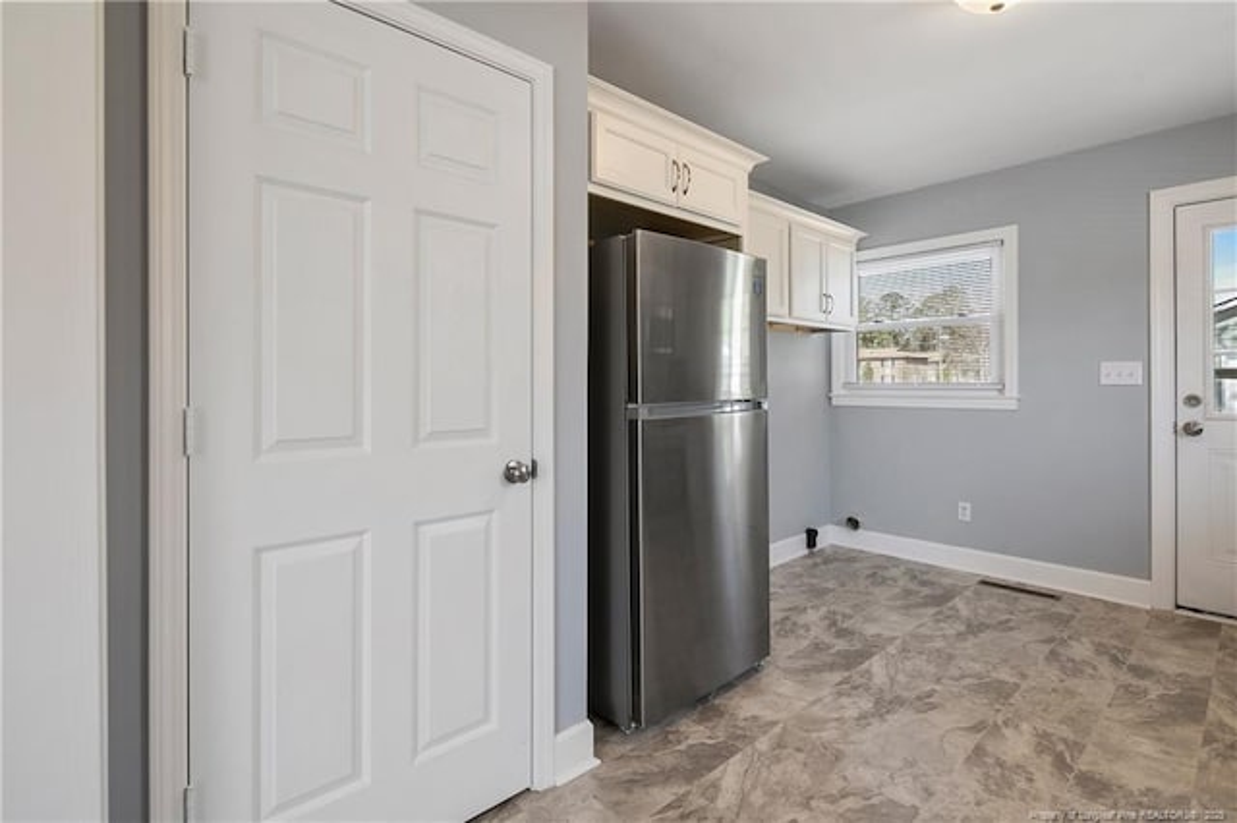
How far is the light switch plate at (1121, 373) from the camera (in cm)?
330.3
